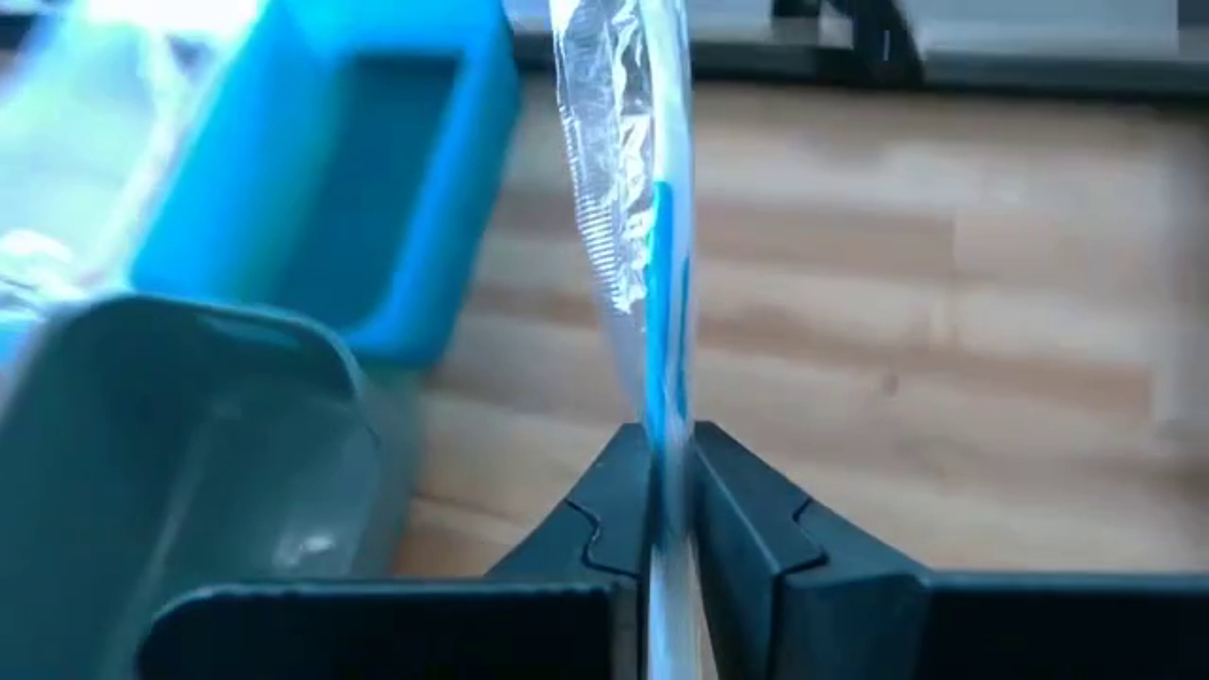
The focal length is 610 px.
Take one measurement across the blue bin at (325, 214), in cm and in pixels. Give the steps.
Actual span ≈ 13.6 cm
Opposite edges: (209, 113), (493, 198)
Span in pixels = √((493 − 209)² + (198 − 113)²) = 296 px
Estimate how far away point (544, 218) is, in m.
0.30
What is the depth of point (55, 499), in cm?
24.1
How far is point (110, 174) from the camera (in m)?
0.35
